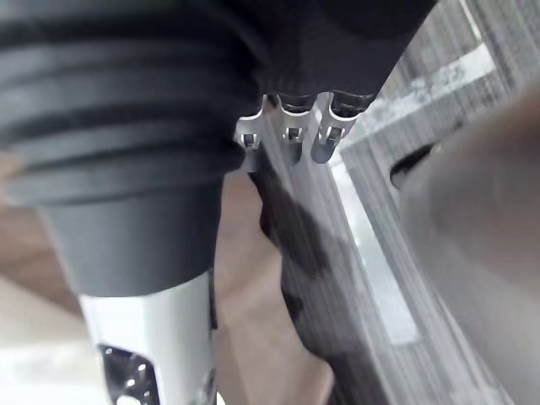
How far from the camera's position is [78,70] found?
0.041m

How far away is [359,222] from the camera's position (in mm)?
566

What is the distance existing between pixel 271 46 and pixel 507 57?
2.037 ft

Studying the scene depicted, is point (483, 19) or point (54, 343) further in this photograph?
point (483, 19)

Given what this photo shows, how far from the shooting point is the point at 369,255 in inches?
22.07

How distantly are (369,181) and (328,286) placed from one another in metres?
0.256

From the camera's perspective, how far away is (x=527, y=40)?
1.404 feet

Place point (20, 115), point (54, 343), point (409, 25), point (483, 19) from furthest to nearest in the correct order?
point (483, 19) > point (54, 343) > point (409, 25) > point (20, 115)

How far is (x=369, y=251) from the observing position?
560 millimetres

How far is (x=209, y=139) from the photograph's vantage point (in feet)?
0.182

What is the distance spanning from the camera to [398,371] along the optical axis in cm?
54.5

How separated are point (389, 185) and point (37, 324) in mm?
576

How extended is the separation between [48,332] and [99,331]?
21.3 cm

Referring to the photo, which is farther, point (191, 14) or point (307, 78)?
point (307, 78)

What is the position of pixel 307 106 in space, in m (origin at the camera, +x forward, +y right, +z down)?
(0.126, 0.022, -0.053)

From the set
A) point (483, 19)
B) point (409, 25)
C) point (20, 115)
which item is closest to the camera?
point (20, 115)

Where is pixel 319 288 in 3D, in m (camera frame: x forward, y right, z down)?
(0.610, 0.135, 0.180)

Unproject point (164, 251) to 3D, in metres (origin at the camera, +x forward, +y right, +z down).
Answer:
(0.056, -0.022, 0.009)

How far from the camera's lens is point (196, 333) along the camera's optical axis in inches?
2.60

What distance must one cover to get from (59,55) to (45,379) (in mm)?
266

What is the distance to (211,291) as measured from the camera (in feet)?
0.231

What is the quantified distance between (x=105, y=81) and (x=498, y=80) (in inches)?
25.36

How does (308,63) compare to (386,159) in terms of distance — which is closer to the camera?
(308,63)
